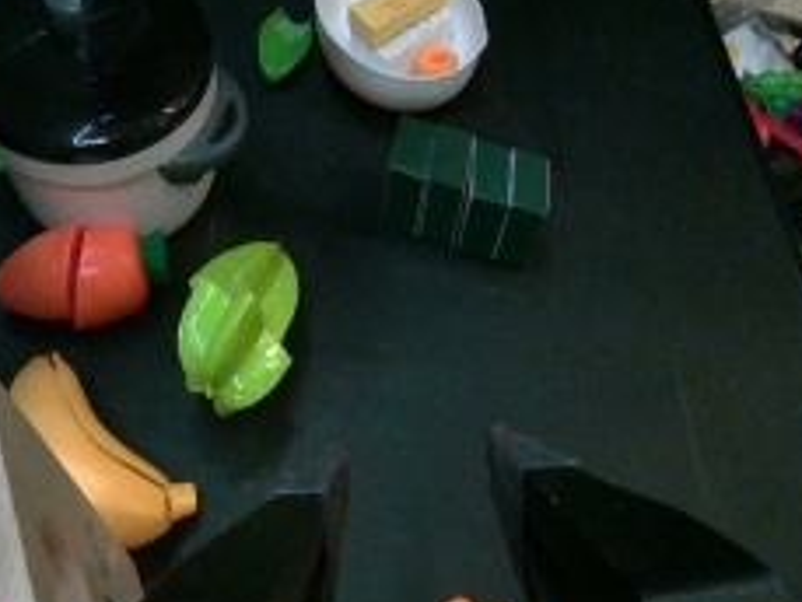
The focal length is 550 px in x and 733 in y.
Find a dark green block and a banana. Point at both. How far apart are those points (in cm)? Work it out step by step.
Dark green block: pixel (467, 183), depth ≈ 29.7 cm
Banana: pixel (92, 449), depth ≈ 21.8 cm
Gap in the image plane ≈ 18.7 cm
Depth gap = 29.7 - 21.8 = 7.9 cm
Total distance = sqrt(gap in the image plane^2 + depth gap^2) = sqrt(18.7^2 + 7.9^2) = 20.3 cm
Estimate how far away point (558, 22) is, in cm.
42.4
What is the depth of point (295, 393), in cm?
27.4
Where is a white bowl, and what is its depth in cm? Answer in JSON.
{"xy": [404, 89], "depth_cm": 33.7}
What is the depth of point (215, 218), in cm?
30.7
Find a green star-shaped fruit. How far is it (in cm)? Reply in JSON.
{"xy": [239, 316], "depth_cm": 23.8}
